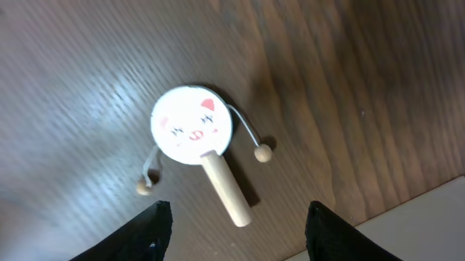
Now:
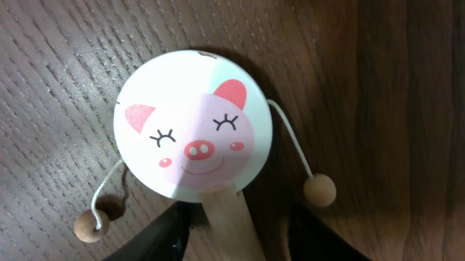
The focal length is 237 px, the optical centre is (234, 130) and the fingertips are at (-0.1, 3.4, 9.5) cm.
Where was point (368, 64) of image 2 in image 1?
[278, 79]
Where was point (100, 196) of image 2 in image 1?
[147, 168]
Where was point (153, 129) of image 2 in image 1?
[171, 127]
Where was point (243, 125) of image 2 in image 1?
[216, 119]
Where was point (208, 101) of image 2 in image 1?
[197, 110]
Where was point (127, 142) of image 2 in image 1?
[159, 135]
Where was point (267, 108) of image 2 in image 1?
[227, 109]
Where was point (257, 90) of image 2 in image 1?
[220, 101]
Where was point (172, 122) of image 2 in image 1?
[181, 122]
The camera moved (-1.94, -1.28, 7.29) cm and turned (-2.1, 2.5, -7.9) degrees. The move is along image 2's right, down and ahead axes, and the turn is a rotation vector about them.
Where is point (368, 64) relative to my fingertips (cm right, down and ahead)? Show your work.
Match in image 1: (278, 79)
Lens distortion: small
Corrected for the turn = (278, 79) rotated by (2.1, -2.5, 7.9) degrees = (275, 76)
Disparity in x = 275 - 368 = -93 px
Pixels from centre = 275 - 234 = 41 px
Depth = (focal length * move right - pixels from centre * move ahead) / disparity = (237 * (-1.94) - 41 * 7.29) / (-93) = (-459.78 - 298.89) / (-93) = -758.67 / (-93) = 8.2 cm
Right of the camera = (x - centre x) * depth / focal length = (368 - 234) * 8.2 / 237 = 4.6 cm
Down from the camera = (y - centre y) * depth / focal length = (64 - 130) * 8.2 / 237 = -2.3 cm
Offset = (right, down, depth) - fingertips = (4.6, -2.3, 8.2) - (-0.1, 3.4, 9.5) = (4.7, -5.7, -1.3) cm
Would the fingertips close on that exact spot? no
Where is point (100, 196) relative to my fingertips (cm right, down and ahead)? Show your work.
Match in image 1: (147, 168)
Lens distortion: small
Corrected for the turn = (147, 168) rotated by (2.1, -2.5, 7.9) degrees = (132, 147)
Disparity in y = 147 - 196 = -49 px
Pixels from centre = 147 - 130 = 17 px
Depth = (focal length * move down - pixels from centre * move ahead) / disparity = (237 * (-1.28) - 17 * 7.29) / (-49) = (-303.36 - 123.93) / (-49) = -427.29 / (-49) = 8.7 cm
Right of the camera = (x - centre x) * depth / focal length = (100 - 234) * 8.7 / 237 = -4.9 cm
Down from the camera = (y - centre y) * depth / focal length = (196 - 130) * 8.7 / 237 = 2.4 cm
Offset = (right, down, depth) - fingertips = (-4.9, 2.4, 8.7) - (-0.1, 3.4, 9.5) = (-4.8, -1.0, -0.8) cm
Would the fingertips close on that exact spot? maybe
